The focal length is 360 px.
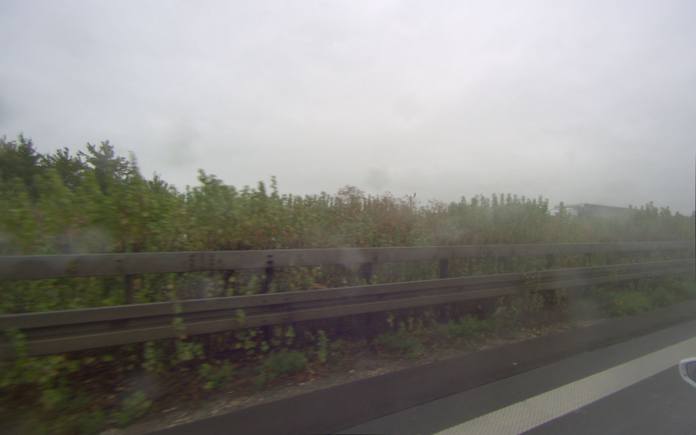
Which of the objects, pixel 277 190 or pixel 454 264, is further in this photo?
pixel 454 264

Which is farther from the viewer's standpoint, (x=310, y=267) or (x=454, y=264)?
(x=454, y=264)

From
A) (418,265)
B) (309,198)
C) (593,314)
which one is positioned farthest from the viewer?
(593,314)

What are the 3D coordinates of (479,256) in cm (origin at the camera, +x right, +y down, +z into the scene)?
(200, 54, 556)

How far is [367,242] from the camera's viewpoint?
4744 millimetres

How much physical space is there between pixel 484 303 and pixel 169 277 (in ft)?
14.9

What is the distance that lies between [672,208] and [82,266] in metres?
11.9

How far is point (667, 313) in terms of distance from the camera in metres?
7.24

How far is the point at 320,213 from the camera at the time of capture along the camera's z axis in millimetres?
4481

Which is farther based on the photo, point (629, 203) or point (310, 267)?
point (629, 203)

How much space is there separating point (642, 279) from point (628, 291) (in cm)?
119

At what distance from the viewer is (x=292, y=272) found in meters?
3.96

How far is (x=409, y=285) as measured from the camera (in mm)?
4677

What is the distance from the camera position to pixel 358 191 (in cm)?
595

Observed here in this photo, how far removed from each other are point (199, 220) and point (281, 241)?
93cm

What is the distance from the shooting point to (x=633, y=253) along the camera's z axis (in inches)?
314

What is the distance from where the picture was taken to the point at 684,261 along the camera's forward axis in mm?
9101

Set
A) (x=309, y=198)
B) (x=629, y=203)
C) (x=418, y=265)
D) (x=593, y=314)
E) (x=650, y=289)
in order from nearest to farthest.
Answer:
1. (x=309, y=198)
2. (x=418, y=265)
3. (x=593, y=314)
4. (x=650, y=289)
5. (x=629, y=203)

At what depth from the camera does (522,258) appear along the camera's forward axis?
6199 mm

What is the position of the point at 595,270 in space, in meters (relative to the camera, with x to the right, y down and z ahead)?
(4.54, 0.89, 6.61)

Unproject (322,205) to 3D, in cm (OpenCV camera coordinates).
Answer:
(-35, -18, 442)

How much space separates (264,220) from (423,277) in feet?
8.16

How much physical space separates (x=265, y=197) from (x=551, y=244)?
208 inches
